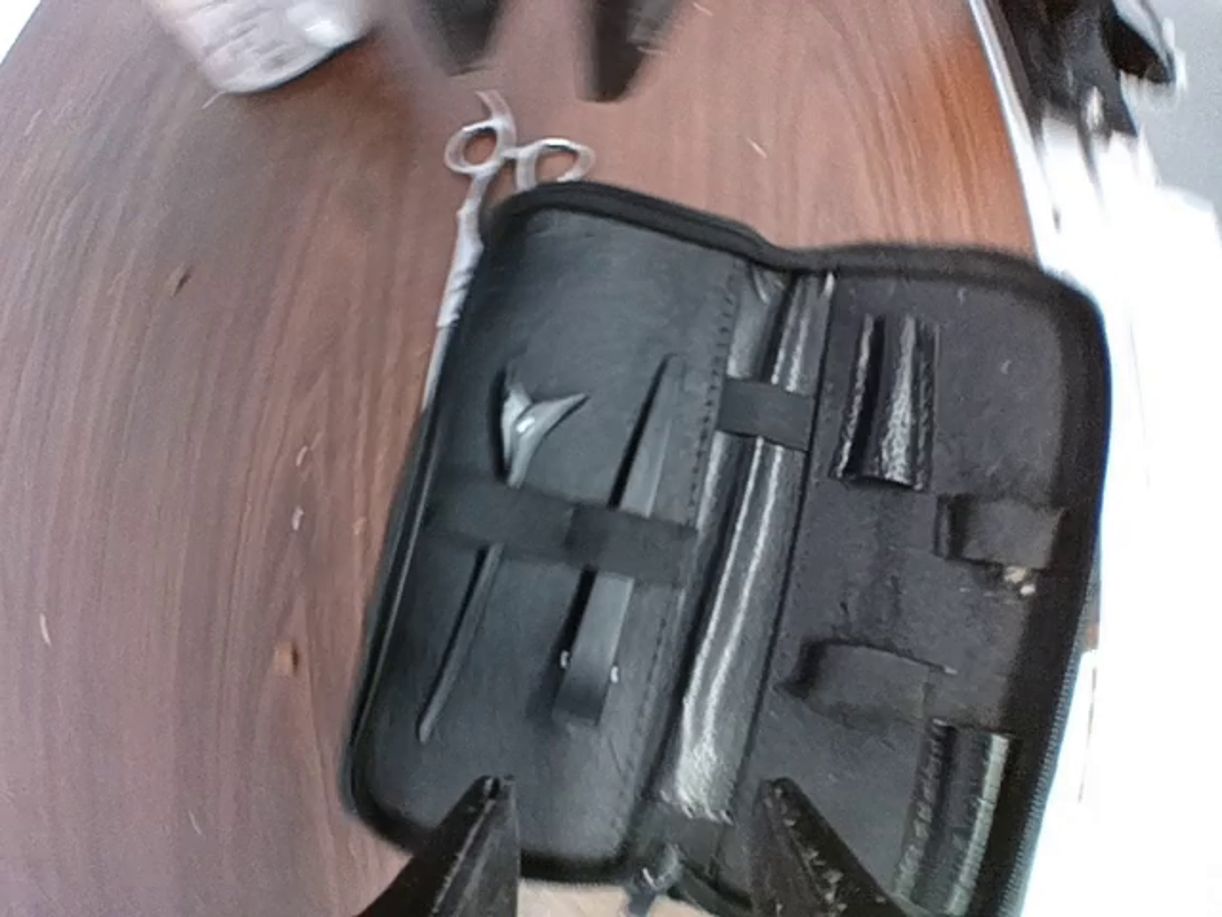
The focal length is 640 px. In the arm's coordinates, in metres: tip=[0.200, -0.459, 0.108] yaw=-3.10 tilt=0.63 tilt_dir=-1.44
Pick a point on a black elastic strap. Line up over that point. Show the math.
Black elastic strap: pixel (757, 409)
Spot straight below the gripper: (651, 718)
Offset right in the image ≈ 0.032 m
Offset up in the image ≈ 0.093 m
Image right, in the arm's axes = (cos(yaw), sin(yaw)) = (cos(-3.10), sin(-3.10)) = (-0.999, -0.042)
Image up, in the arm's axes = (-sin(yaw), cos(yaw)) = (0.042, -0.999)
Move = offset right × image right + offset up × image up = 0.032 × (-0.999, -0.042) + 0.093 × (0.042, -0.999) = (-0.028, -0.094) m
New position = tip + move = (0.200, -0.459) + (-0.028, -0.094) = (0.172, -0.553) m
Distance to move = √((-0.028)² + (-0.094)²) = 0.098 m
Lined up already (within 0.02 m)? 0.098 ≥ 0.02, so no
